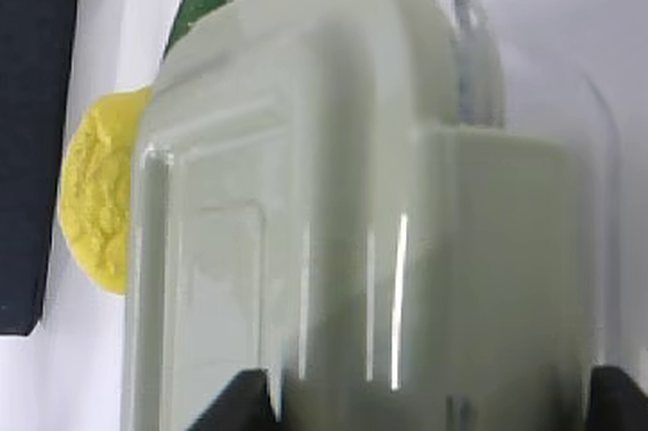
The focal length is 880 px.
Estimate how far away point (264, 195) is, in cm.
13.0
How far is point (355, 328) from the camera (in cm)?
10.3
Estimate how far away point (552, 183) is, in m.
0.108
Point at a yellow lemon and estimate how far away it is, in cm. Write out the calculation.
Position in the image: (99, 158)
Edges: (88, 276), (111, 95)
Span in the image = sqrt((111 - 88)**2 + (276 - 95)**2) = 182 px
Real span ~ 5.9 cm
Distance from the camera = focal length * real span / span in the image = 880 * 5.9 / 182 = 28.5 cm
